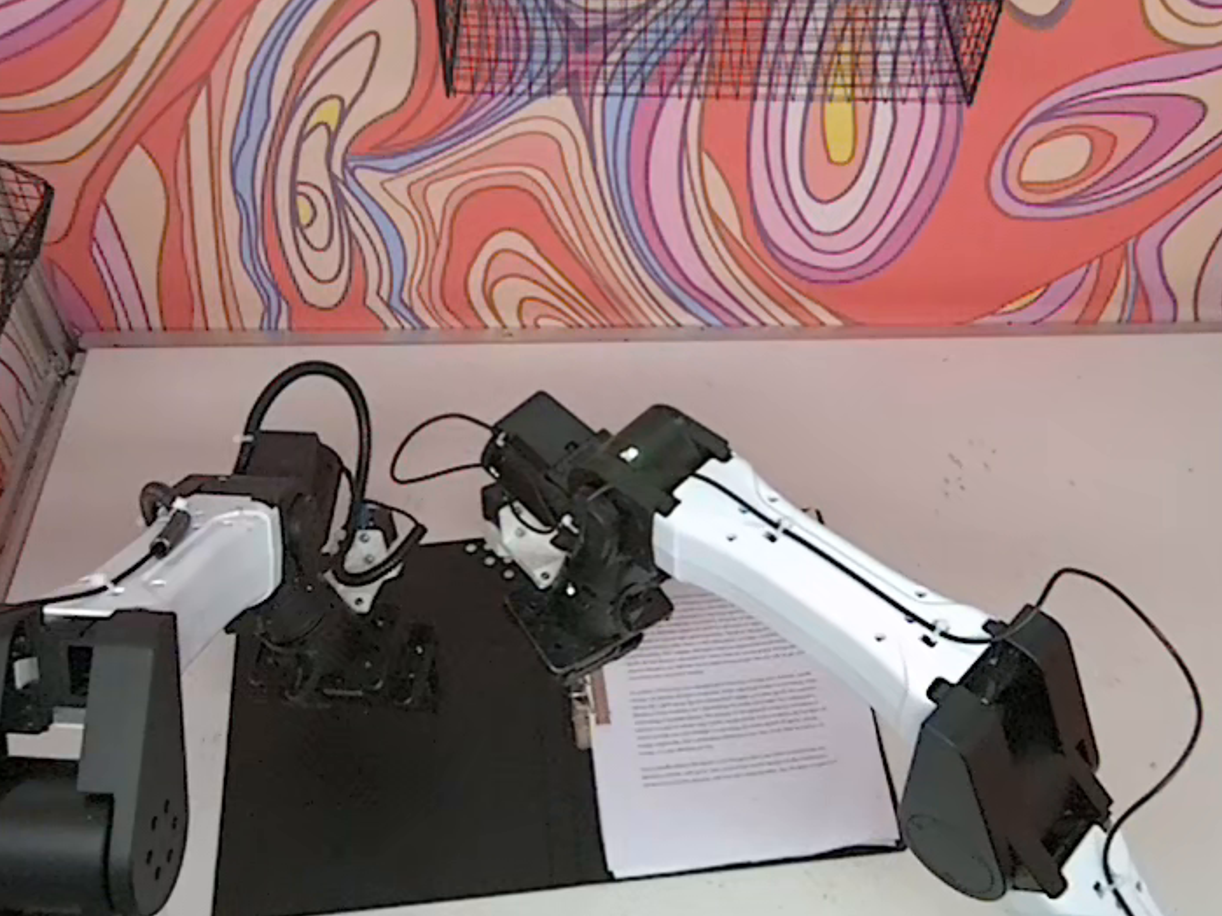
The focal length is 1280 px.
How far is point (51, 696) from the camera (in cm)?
55.6
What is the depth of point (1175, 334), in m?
1.293
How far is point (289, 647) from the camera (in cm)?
83.5
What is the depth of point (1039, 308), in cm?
127.3
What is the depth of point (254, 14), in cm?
103.1
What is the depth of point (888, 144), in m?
1.131
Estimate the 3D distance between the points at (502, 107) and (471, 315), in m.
0.236
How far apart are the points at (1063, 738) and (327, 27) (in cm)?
77.8
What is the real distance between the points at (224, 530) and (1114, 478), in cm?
80.0
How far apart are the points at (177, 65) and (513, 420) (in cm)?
51.2
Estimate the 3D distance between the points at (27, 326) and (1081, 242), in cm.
100.1
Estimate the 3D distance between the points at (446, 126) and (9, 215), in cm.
36.9
